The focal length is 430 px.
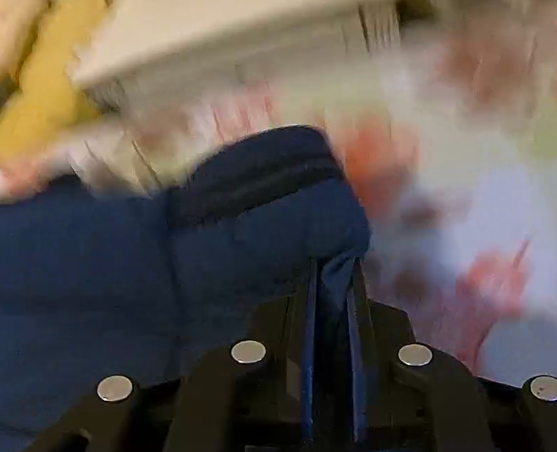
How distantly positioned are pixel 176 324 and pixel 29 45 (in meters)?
0.855

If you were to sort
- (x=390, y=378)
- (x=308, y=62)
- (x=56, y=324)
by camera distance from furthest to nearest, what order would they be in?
(x=308, y=62) > (x=56, y=324) > (x=390, y=378)

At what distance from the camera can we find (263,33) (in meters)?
0.531

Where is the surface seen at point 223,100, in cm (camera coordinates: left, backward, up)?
(3.2, -23.0, 6.9)

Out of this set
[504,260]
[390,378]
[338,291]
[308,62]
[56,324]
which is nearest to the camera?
[390,378]

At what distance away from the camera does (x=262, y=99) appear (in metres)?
0.221

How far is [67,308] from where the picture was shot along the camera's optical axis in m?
0.165

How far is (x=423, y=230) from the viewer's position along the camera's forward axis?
16.0cm

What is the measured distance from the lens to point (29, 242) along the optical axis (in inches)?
6.80

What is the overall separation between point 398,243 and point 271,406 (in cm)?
10.4

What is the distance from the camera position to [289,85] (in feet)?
0.716

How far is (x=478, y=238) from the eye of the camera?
0.494 feet

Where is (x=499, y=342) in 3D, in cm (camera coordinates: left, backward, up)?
(-7.5, -13.1, -4.3)

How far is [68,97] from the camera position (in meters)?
0.606

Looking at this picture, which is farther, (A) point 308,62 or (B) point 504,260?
(A) point 308,62

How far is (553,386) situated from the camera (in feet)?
0.210

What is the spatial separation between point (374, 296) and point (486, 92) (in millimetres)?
109

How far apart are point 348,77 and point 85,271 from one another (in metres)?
0.157

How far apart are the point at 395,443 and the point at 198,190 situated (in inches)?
4.52

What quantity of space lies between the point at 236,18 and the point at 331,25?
129mm

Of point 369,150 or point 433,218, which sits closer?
point 433,218

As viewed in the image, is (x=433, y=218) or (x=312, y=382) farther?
(x=433, y=218)

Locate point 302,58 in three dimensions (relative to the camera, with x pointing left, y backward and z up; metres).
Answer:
(-0.031, -0.567, 0.235)
